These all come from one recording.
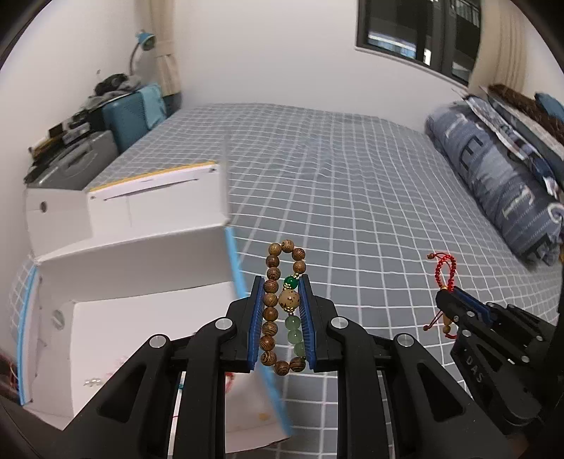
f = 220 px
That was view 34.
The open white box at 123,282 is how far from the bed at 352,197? Around 0.533 meters.
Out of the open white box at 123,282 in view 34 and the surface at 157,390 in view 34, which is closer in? The surface at 157,390 in view 34.
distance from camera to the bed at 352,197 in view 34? Around 0.536 meters.
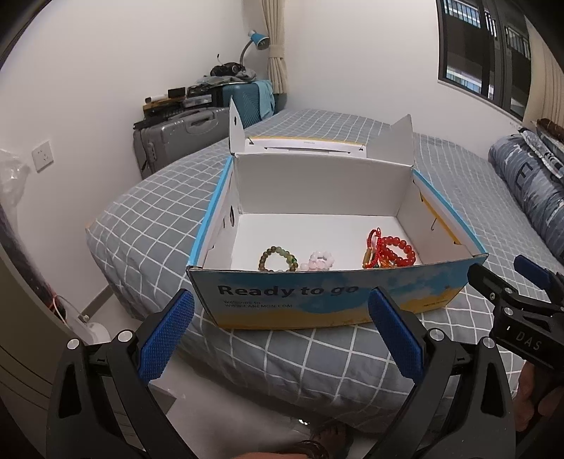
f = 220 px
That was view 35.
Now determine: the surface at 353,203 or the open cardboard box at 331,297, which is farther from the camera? The surface at 353,203.
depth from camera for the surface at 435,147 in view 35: Around 0.902 meters.
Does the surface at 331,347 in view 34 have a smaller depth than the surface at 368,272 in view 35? Yes.
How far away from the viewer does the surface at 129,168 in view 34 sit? Around 0.628 meters.
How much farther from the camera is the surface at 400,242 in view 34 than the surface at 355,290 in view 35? 0.233 meters.
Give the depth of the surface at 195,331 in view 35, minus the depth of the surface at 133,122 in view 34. -0.503 meters.
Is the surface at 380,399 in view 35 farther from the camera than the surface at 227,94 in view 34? No.
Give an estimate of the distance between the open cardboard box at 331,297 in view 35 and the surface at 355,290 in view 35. Around 0.023 meters.
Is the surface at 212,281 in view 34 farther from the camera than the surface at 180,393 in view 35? No.
